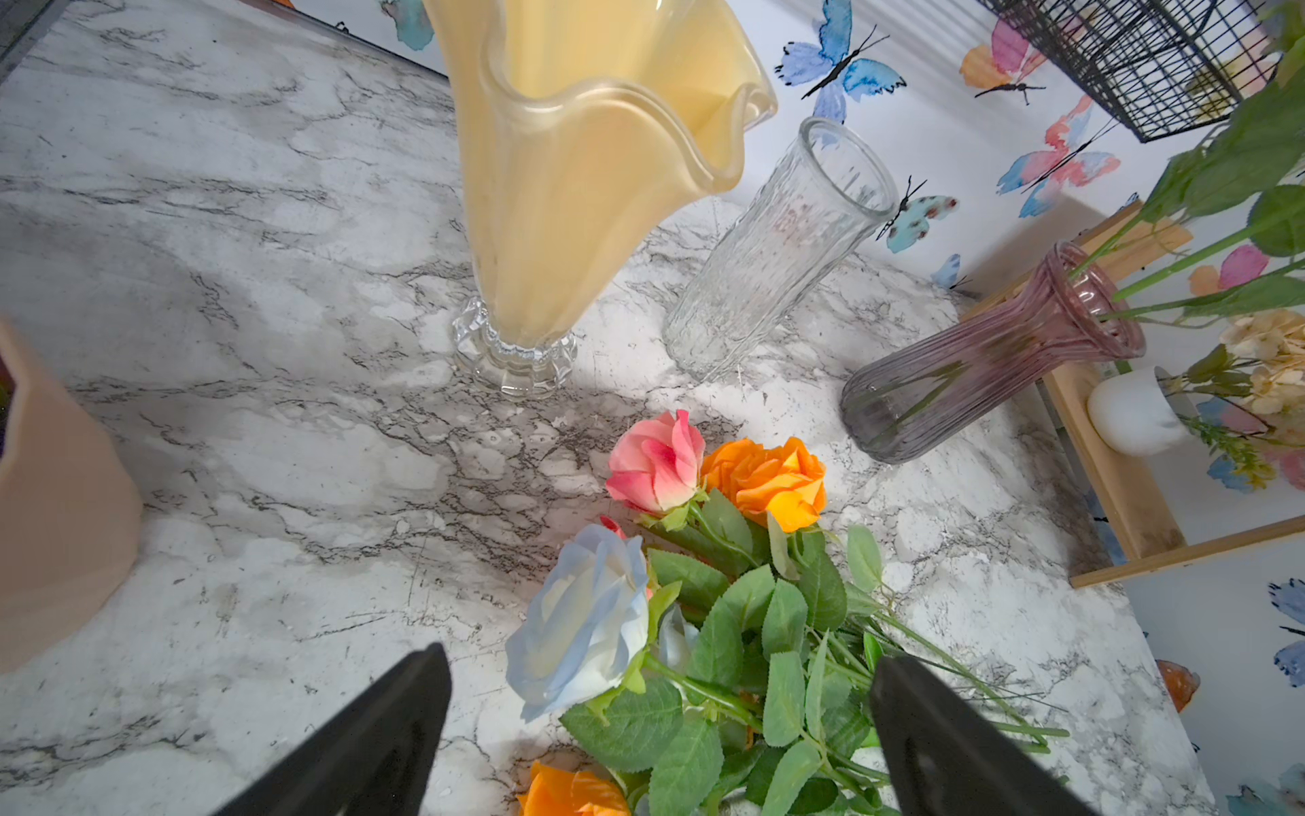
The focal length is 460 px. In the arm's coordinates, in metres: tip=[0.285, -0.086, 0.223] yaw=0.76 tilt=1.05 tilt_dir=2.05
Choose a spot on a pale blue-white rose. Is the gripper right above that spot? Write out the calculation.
Pale blue-white rose: at (578, 621)
Going straight down, the gripper lands at: (540, 684)
Error right in the picture ~ 0.012 m
Error up in the picture ~ 0.022 m
Picture right, in the arm's axes = (cos(yaw), sin(yaw)) = (cos(0.76), sin(0.76)) = (0.725, 0.689)
Picture up, in the arm's axes = (-sin(yaw), cos(yaw)) = (-0.689, 0.725)
Move = error right * picture right + error up * picture up = 0.012 * (0.725, 0.689) + 0.022 * (-0.689, 0.725) = (-0.006, 0.024) m
Goal = tip + move = (0.285, -0.086) + (-0.006, 0.024) = (0.279, -0.062) m
Distance to move = sqrt((-0.006)**2 + 0.024**2) = 0.025 m
Lined up (within 0.02 m)? 0.025 >= 0.02, so no
